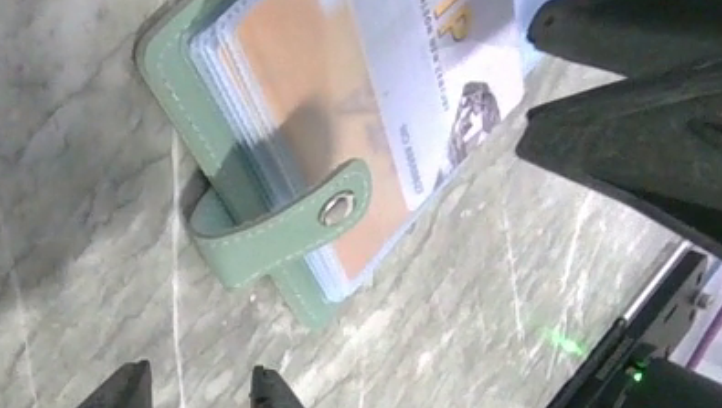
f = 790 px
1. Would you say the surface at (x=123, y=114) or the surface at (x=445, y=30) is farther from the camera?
surface at (x=445, y=30)
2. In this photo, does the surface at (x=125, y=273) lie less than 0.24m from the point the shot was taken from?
Yes
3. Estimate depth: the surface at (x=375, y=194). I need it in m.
0.212
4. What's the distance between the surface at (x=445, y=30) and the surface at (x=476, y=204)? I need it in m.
0.086
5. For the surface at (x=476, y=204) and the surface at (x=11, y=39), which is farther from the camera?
surface at (x=476, y=204)
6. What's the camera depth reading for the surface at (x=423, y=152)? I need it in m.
0.222
